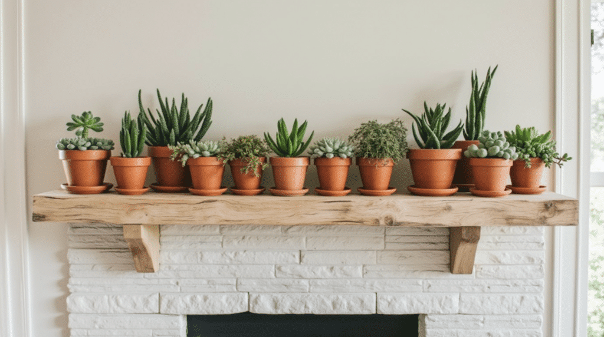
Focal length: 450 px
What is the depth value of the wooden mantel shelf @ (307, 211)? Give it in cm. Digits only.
130.0
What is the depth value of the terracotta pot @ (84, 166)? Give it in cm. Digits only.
136.2
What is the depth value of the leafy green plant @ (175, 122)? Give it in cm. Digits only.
142.6
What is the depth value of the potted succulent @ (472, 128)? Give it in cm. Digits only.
144.0
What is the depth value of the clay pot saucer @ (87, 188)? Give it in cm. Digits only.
136.4
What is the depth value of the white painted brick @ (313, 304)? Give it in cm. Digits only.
152.1
